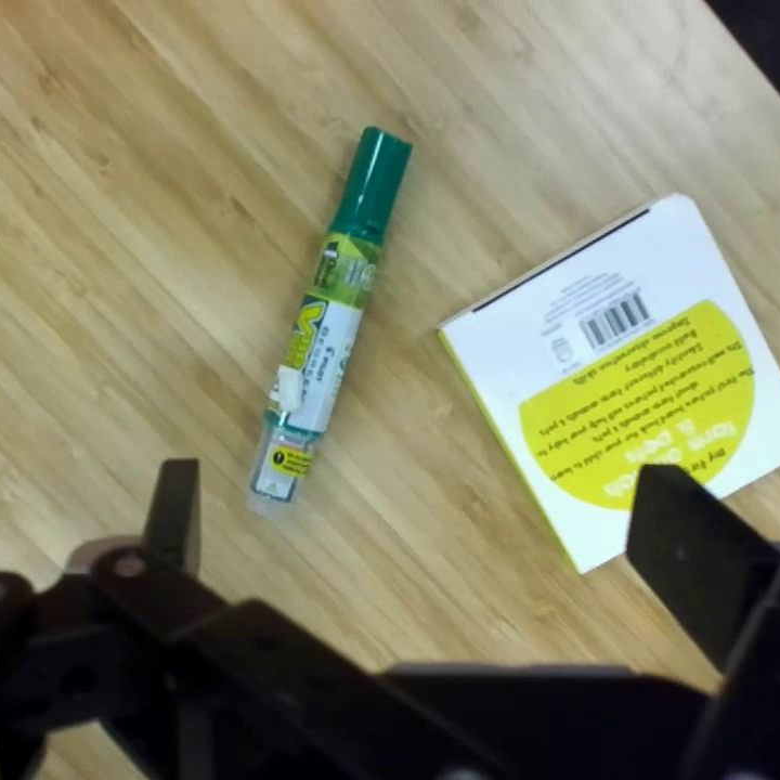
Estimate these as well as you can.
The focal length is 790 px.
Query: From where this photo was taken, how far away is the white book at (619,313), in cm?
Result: The depth is 26.5 centimeters.
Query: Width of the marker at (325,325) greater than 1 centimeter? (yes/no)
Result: yes
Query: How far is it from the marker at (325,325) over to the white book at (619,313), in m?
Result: Somewhere around 0.099 meters.
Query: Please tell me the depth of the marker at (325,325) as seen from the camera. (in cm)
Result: I'd estimate 26.0 centimeters.
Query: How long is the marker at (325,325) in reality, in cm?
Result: Somewhere around 12.7 centimeters.
